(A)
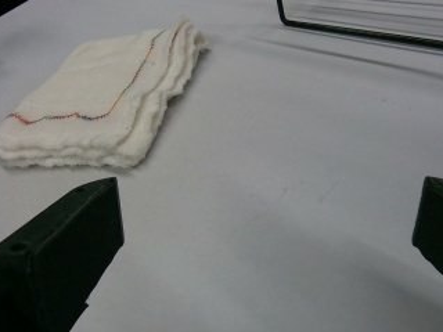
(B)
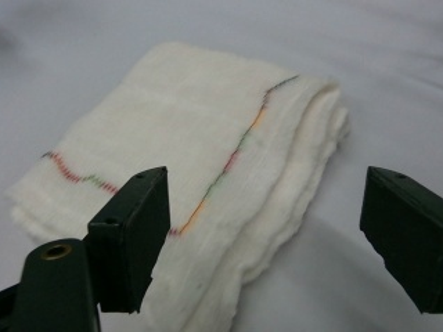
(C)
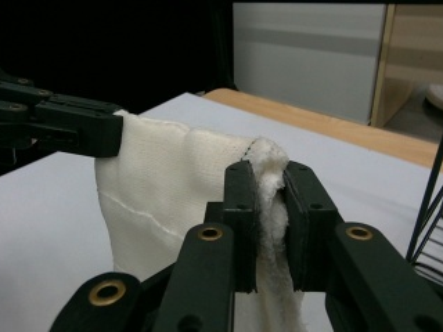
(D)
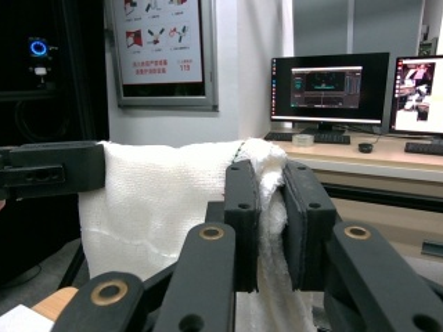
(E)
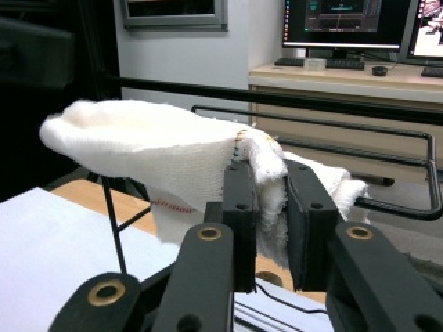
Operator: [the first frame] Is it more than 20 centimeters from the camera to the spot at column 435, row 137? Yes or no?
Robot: No
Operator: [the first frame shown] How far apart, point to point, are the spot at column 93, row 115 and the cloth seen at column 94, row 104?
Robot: About 1.2 centimeters
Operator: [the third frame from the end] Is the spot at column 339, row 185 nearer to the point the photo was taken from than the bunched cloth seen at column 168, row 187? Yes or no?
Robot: No
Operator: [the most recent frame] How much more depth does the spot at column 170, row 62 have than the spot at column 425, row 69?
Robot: About 37.8 centimeters
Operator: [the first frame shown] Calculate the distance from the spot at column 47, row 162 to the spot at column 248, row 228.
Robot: About 16.1 centimeters
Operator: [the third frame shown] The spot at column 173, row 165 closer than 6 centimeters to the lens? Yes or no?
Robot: No
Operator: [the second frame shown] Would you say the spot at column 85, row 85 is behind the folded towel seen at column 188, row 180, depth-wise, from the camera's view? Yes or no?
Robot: Yes
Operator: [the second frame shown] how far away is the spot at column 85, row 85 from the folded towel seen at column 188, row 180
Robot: About 14.2 centimeters
